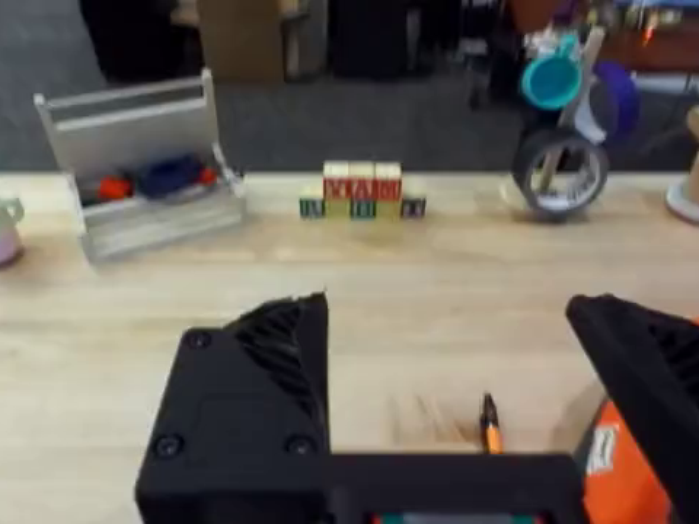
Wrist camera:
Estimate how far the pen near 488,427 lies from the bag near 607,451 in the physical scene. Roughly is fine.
That's roughly 0.09 m.
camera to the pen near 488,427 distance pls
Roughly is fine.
0.42 m or so.
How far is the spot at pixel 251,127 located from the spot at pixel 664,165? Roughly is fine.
~1.99 m
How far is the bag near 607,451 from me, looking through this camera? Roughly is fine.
Roughly 0.36 m from the viewpoint.
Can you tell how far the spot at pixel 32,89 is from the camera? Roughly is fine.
I'd say 3.00 m.
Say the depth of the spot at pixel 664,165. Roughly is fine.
Looks like 2.52 m.
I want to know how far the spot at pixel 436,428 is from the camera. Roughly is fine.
Its depth is about 0.43 m.
